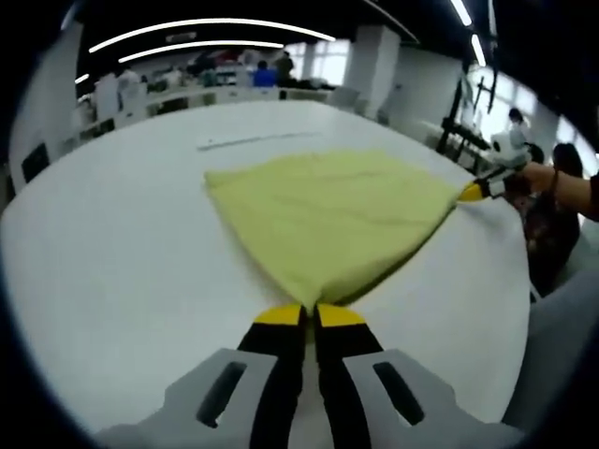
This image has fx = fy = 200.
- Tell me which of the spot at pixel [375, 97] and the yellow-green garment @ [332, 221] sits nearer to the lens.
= yellow-green garment @ [332, 221]
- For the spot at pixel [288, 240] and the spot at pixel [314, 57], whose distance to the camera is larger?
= spot at pixel [314, 57]
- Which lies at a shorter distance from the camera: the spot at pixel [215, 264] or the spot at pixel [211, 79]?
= spot at pixel [215, 264]
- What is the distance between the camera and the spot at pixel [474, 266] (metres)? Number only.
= 0.177
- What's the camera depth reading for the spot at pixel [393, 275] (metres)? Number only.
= 0.159
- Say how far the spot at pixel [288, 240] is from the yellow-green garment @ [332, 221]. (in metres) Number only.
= 0.052
